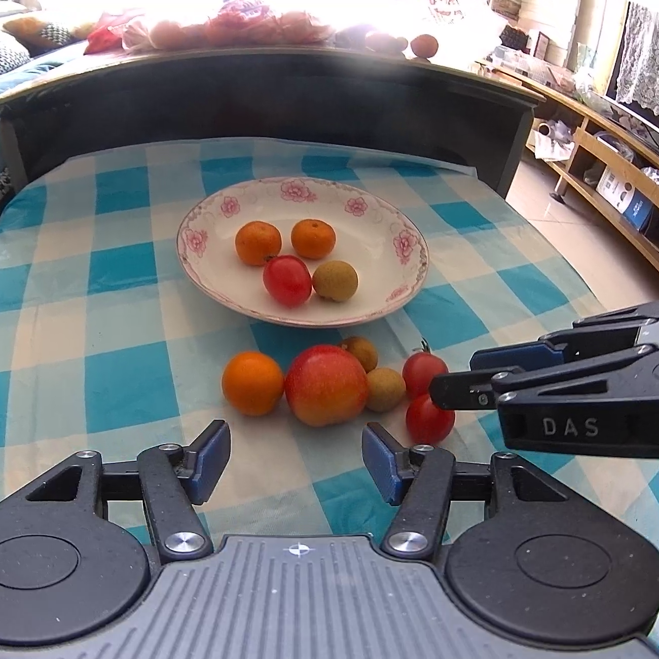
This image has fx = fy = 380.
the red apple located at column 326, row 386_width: 4.3 cm
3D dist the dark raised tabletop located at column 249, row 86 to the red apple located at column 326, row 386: 30.7 cm
